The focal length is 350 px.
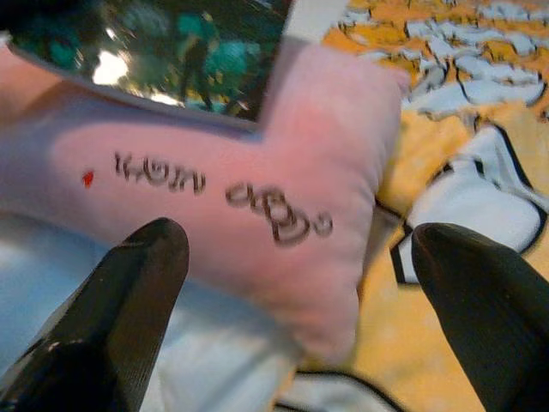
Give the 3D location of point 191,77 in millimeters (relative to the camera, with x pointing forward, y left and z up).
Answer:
(212, 48, 77)

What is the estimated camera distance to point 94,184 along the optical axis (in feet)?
0.685

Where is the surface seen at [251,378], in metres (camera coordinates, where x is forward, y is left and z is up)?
(0.235, 0.013, -0.116)

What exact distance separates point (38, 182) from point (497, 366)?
25.1cm

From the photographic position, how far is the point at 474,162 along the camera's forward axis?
0.907ft

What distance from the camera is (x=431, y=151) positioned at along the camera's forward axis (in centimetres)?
31.5

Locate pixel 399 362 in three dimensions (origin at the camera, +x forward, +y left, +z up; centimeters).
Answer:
(21.3, -7.8, -9.6)

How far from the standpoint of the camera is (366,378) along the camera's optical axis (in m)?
0.212

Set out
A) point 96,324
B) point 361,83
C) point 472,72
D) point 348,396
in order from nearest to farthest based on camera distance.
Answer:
point 96,324 → point 348,396 → point 361,83 → point 472,72

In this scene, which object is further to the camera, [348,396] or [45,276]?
[45,276]

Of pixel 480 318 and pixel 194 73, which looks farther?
pixel 194 73

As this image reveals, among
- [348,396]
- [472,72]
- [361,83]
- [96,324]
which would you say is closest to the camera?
[96,324]

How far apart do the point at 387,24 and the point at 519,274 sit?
2.704ft

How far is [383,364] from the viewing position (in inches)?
8.42

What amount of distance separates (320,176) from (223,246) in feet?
0.228

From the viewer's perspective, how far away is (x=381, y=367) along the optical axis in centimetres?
21.3

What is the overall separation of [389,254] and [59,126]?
0.235 metres

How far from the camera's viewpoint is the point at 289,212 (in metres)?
0.194

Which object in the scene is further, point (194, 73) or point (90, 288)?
point (194, 73)

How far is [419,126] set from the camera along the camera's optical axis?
0.359 m

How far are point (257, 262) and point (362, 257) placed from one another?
0.071 metres

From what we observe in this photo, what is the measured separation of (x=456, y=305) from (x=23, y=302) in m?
0.302

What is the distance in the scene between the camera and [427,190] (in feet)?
0.886
